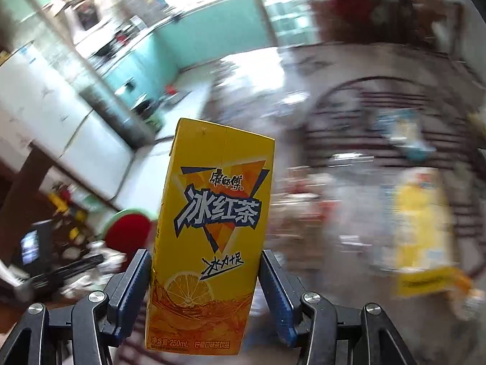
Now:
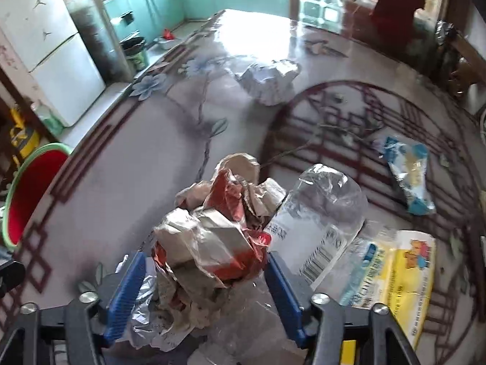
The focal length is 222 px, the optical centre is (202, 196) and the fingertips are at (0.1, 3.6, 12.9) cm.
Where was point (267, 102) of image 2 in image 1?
[293, 127]
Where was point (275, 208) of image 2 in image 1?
[322, 187]
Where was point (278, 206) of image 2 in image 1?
[323, 186]
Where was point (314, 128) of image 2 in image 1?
[328, 133]
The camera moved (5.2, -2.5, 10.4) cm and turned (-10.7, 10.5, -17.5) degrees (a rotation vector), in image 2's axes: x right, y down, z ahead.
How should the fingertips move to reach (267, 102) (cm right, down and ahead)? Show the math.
Match in image 1: (293, 127)
Lens distortion: too large to triangulate
Estimated depth ≈ 24.3 cm
Right of the camera ≈ 7.9 cm
Down from the camera ≈ -11.3 cm
Offset = (right, down, depth) − fingertips = (7.9, -11.3, 24.3) − (0.1, 3.6, 12.9) = (7.8, -14.9, 11.4) cm
Between the fingers? no
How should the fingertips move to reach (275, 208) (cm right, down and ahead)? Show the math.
Match in image 1: (322, 187)
Lens distortion: too large to triangulate
Estimated depth ≈ 14.2 cm
Right of the camera ≈ 4.9 cm
Down from the camera ≈ 0.8 cm
Offset = (right, down, depth) − fingertips = (4.9, 0.8, 14.2) − (0.1, 3.6, 12.9) = (4.8, -2.8, 1.3) cm
Between the fingers? no
